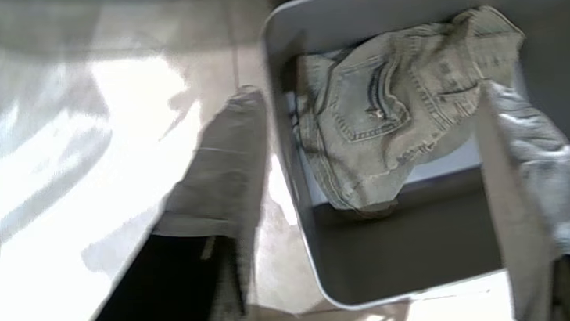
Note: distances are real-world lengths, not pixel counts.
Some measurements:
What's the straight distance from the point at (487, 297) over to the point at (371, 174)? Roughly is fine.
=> 27 cm
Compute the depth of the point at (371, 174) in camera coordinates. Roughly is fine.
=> 63 cm
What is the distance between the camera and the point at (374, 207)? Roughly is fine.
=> 66 cm
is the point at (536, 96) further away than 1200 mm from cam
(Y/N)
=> N
